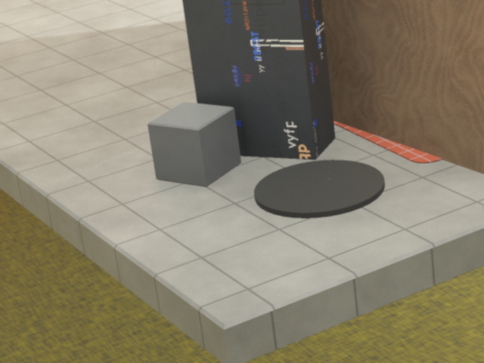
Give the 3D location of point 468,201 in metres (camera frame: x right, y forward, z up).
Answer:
(0.145, 0.883, -0.013)

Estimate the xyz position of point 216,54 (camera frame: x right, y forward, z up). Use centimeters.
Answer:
(-1.8, 97.7, 9.0)

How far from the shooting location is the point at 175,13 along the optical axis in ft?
4.531

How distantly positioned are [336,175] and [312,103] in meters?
0.059

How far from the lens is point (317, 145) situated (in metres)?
0.979

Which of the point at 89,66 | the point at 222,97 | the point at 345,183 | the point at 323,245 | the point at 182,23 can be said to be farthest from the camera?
the point at 182,23

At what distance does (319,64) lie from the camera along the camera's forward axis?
3.198 feet

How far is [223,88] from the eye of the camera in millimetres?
986

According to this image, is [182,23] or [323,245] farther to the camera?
[182,23]

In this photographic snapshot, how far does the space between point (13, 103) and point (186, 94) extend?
15.3 cm

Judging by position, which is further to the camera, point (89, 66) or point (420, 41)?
point (89, 66)

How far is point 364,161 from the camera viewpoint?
0.966m

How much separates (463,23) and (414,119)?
9.7 centimetres

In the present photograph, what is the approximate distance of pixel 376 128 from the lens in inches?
39.47

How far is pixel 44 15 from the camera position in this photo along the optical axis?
1438 mm

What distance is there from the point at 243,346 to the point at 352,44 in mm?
298

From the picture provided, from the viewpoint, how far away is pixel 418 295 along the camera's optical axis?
212.4cm
